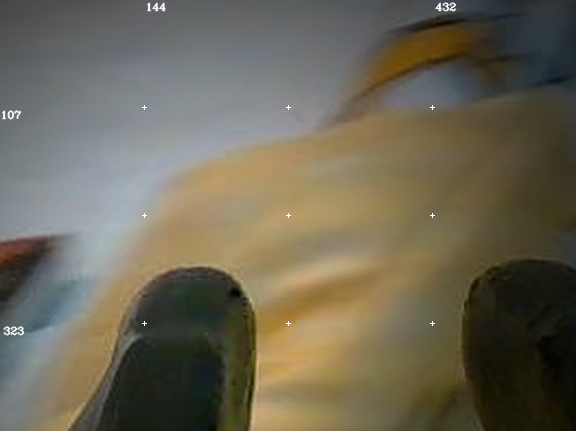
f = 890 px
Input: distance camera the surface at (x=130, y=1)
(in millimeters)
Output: About 885 mm
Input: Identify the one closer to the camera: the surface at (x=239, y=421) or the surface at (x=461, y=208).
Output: The surface at (x=239, y=421)
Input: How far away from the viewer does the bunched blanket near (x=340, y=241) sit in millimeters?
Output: About 215 mm
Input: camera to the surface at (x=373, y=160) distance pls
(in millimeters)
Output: About 236 mm
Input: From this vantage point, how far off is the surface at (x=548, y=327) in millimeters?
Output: About 81 mm
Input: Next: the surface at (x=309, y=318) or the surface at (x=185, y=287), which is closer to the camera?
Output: The surface at (x=185, y=287)
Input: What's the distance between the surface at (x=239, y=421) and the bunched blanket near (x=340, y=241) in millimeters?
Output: About 135 mm
